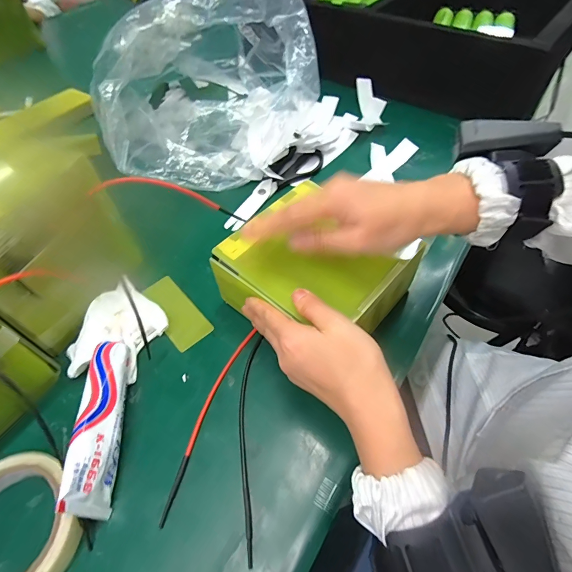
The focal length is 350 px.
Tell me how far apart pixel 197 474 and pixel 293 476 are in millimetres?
77

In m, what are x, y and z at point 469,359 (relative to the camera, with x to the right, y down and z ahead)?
(0.246, 0.099, 0.473)

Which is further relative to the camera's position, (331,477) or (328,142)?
(328,142)

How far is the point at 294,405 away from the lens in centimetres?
30.9

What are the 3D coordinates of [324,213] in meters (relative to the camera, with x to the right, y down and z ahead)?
(0.028, -0.052, 0.255)

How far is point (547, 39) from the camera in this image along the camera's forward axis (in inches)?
18.91

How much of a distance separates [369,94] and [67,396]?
0.623m

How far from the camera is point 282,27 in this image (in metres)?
0.459

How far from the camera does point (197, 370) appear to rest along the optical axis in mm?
339

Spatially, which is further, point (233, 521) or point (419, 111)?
point (419, 111)

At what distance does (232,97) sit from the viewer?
0.628 meters

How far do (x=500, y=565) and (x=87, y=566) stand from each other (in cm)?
26.8

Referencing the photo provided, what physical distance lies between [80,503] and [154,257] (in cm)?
26.2

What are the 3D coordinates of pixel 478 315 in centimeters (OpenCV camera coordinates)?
(37.0, 5.7, 68.3)

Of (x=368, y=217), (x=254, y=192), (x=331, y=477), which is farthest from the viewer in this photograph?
(x=254, y=192)

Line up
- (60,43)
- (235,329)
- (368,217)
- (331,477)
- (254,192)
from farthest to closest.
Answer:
(60,43)
(254,192)
(235,329)
(331,477)
(368,217)

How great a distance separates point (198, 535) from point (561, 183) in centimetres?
35.5

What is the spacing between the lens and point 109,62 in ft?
1.395

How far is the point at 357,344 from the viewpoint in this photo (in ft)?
0.786

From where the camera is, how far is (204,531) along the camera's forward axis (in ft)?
0.850

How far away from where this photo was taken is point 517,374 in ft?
1.435

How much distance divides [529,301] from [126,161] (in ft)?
2.311

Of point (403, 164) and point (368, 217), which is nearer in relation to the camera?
point (368, 217)
